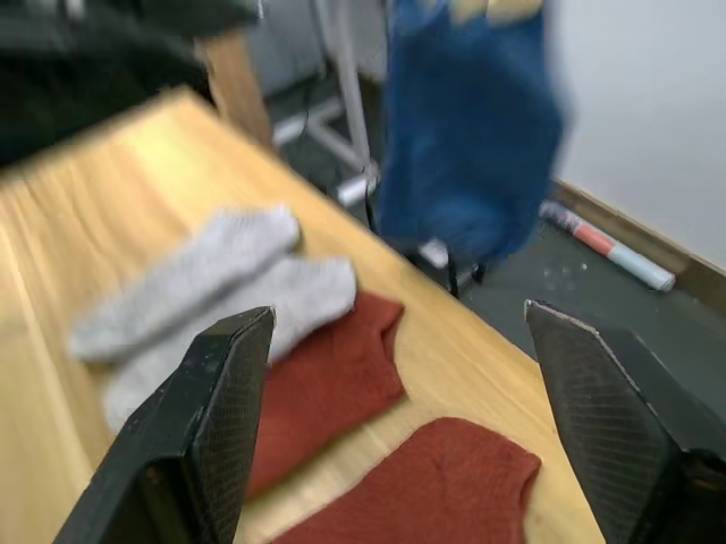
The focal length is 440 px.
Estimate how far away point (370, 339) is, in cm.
28.3
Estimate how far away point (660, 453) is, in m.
0.060
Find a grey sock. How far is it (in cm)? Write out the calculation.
Position in the image: (238, 243)
Edges: (74, 356), (287, 207)
Size in the image = sqrt((287 - 74)**2 + (356 - 207)**2) = 260 px
Physical size ~ 19.1 cm
Distance from the camera = focal length * physical size / size in the image = 440 * 19.1 / 260 = 32.3 cm
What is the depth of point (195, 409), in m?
0.065
